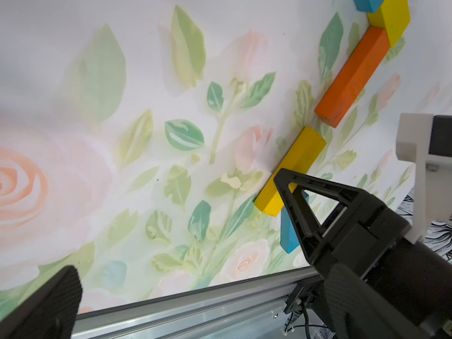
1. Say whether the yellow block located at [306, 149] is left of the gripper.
No
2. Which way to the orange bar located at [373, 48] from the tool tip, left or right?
Right
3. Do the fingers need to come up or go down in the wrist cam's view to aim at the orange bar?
Up
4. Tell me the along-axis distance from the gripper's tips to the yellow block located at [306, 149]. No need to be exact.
~0.15 m
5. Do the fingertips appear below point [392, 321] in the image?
No
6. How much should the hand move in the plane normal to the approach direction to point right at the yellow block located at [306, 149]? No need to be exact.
Right 0.09 m, down 0.03 m
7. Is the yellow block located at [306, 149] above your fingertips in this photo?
Yes
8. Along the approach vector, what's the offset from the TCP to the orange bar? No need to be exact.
~0.18 m
